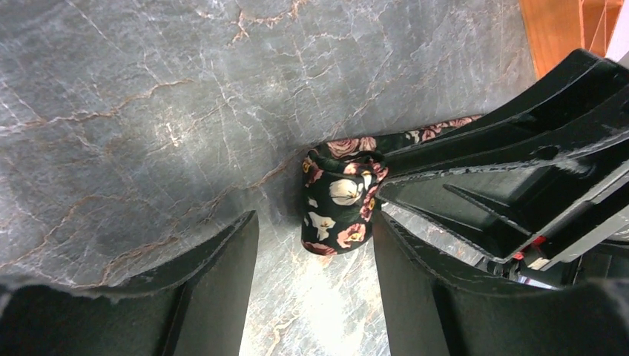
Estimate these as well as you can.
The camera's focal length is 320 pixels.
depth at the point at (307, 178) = 155 mm
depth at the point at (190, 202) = 136 mm
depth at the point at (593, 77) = 153 mm
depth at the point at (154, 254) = 129 mm
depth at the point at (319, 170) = 150 mm
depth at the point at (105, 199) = 114 mm
